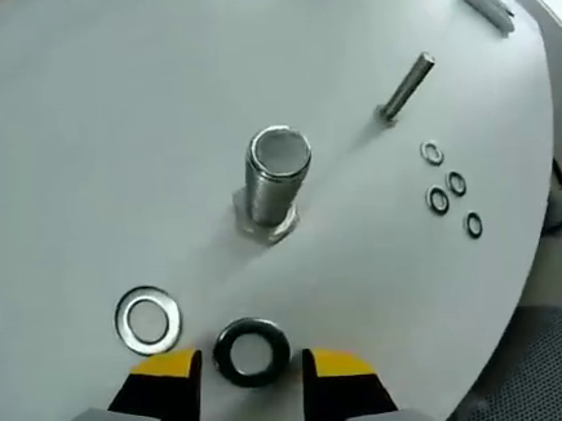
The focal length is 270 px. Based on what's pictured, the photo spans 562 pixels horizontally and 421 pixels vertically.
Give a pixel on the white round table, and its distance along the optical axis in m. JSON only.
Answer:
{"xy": [75, 109], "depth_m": 0.148}

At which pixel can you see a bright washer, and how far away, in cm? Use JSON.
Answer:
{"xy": [147, 319], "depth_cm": 11.8}

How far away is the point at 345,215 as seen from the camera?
147 mm

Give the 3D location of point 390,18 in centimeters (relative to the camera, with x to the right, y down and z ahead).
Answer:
(12.5, -20.8, 22.5)

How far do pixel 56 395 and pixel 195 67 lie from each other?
0.779 feet

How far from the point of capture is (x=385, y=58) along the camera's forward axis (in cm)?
19.6

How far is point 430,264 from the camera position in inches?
5.73

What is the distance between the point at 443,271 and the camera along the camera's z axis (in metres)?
0.145

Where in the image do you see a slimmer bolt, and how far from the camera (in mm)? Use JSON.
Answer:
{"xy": [407, 87], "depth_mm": 137}

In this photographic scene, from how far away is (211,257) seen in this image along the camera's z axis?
0.431ft

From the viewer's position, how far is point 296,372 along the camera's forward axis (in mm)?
120

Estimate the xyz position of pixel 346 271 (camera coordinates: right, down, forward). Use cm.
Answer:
(3.5, 3.1, 13.8)

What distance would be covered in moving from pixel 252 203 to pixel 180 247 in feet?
0.170

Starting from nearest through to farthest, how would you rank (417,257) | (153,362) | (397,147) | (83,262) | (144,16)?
(153,362) < (83,262) < (417,257) < (397,147) < (144,16)

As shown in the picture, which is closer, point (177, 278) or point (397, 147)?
point (177, 278)

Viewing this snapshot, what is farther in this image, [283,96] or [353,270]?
[283,96]

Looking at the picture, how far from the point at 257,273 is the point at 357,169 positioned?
0.083 metres

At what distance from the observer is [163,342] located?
11.5cm

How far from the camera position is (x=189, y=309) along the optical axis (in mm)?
122

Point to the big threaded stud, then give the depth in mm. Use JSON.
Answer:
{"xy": [274, 180], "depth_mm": 78}
